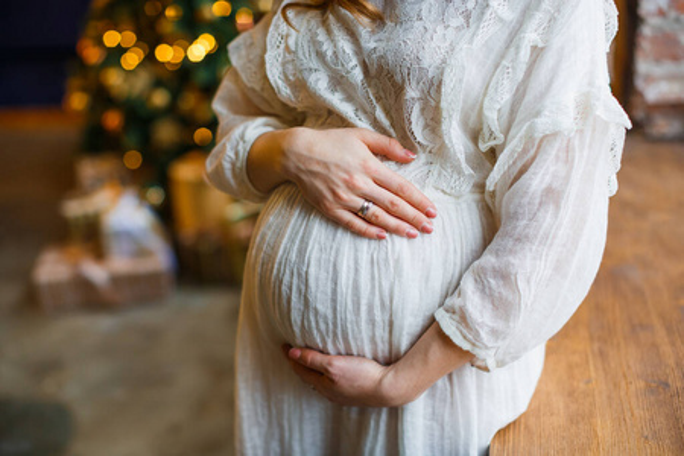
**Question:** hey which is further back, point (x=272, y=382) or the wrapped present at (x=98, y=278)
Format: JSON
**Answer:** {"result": "wrapped present at (x=98, y=278)"}

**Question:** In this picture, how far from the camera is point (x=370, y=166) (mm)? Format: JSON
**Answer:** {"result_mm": 899}

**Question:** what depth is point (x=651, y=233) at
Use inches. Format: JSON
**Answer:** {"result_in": 55.5}

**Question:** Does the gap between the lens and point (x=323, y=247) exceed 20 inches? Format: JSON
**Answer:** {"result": true}

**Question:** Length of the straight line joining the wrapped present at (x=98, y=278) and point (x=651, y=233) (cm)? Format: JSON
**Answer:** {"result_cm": 124.1}

